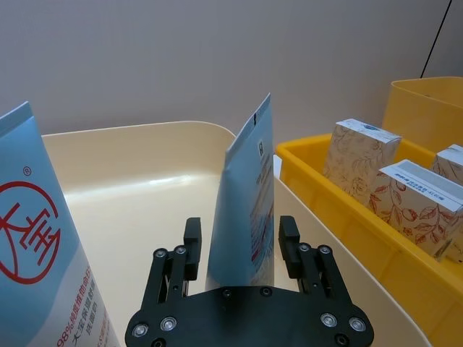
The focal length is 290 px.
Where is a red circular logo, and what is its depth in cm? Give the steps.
Pixel: (30, 233)
Edges: (30, 183), (30, 283)
Size in pixels = 283 - 183 = 100 px
Real size: about 3.7 cm
Distance = focal length * real size / size in pixels = 290 * 3.7 / 100 = 10.7 cm
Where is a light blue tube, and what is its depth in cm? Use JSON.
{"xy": [241, 242], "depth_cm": 12.4}
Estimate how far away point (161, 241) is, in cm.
29.3
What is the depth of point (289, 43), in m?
0.38
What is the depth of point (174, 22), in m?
0.31
